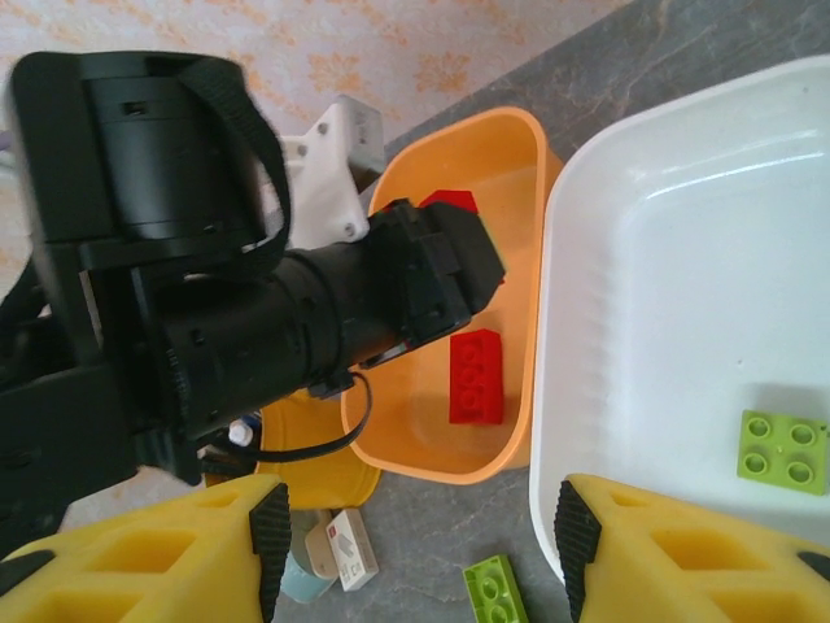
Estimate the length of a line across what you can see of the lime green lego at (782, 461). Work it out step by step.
Real span ≈ 3.0 cm
Edges: (778, 485), (790, 417)
Span in pixels = √((790 - 778)² + (485 - 417)²) = 69 px
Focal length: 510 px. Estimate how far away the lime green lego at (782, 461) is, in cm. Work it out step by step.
Distance = focal length × real span / span in pixels = 510 × 3.0 / 69 = 22.2 cm
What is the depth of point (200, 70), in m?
0.147
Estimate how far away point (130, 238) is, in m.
0.146
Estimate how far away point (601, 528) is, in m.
0.072
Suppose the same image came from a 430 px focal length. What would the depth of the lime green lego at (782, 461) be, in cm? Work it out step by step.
Distance = focal length × real span / span in pixels = 430 × 3.0 / 69 = 18.7 cm
